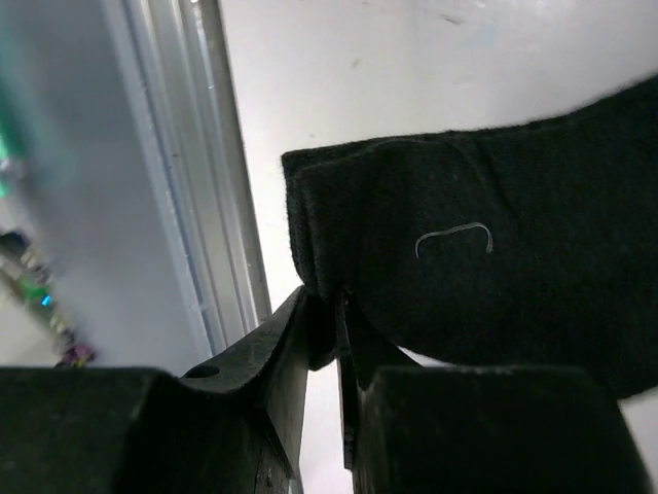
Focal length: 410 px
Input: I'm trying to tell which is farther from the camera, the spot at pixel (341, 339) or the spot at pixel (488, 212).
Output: The spot at pixel (488, 212).
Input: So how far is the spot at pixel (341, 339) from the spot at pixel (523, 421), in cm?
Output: Around 7 centimetres.
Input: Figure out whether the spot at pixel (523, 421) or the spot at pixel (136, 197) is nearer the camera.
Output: The spot at pixel (523, 421).
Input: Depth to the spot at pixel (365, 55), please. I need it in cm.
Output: Around 15 centimetres.
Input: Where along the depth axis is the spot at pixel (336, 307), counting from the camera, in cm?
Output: Around 13 centimetres.
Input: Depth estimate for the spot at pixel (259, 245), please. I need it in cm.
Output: Around 24 centimetres.
